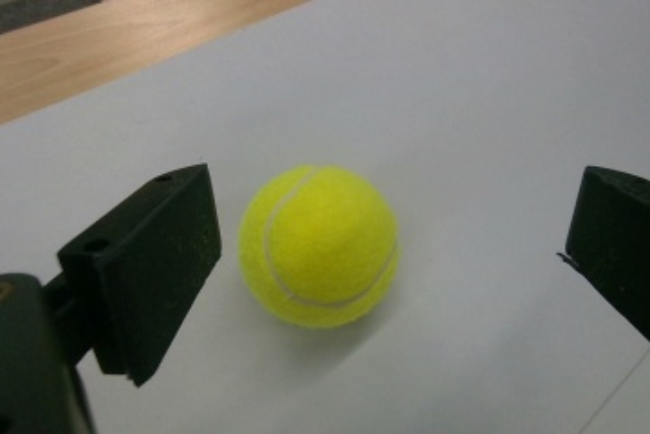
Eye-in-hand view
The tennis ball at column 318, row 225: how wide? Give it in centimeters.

~6.1 cm

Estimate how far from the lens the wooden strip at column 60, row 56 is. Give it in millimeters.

~265 mm

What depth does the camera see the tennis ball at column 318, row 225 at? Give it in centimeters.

~13.6 cm

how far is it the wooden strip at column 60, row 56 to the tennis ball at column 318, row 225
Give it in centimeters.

~25.8 cm

